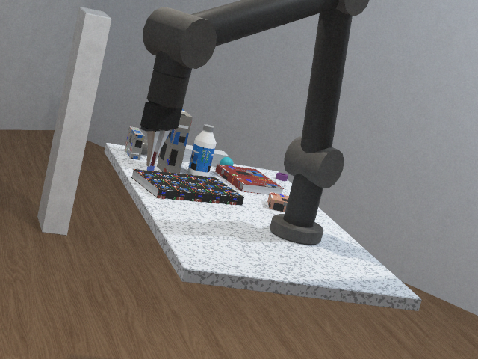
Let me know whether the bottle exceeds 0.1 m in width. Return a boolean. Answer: False
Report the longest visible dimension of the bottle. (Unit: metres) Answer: 0.14
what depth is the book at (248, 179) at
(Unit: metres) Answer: 2.91
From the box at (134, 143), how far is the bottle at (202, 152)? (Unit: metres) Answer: 0.19
